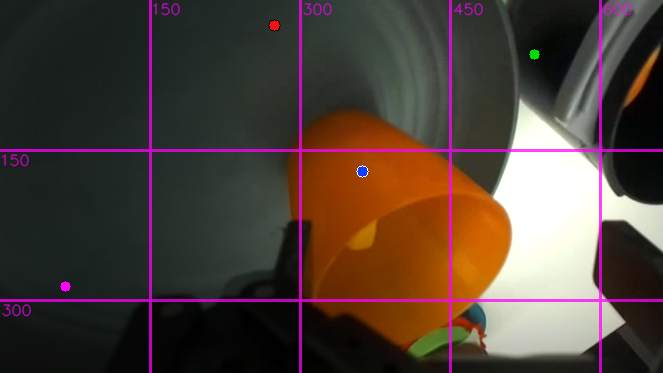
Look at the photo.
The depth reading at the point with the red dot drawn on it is 201 mm.
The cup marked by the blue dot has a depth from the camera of 186 mm.
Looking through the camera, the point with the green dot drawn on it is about 209 mm away.
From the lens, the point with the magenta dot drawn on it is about 254 mm away.
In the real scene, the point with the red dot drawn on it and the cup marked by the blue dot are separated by 67 mm, point to point.
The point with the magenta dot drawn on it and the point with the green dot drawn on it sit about 234 mm from each other.
